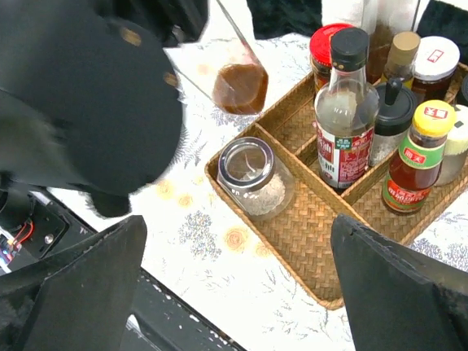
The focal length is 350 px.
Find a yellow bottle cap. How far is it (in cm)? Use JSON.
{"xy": [435, 113], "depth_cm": 30.2}
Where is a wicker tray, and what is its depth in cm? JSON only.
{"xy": [294, 234], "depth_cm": 48.2}
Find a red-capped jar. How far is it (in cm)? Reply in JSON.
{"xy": [320, 41], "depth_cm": 43.6}
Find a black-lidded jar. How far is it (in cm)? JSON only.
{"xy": [396, 97], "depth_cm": 39.7}
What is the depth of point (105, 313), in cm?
10.5
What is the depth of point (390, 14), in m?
0.418
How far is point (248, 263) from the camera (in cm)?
48.0
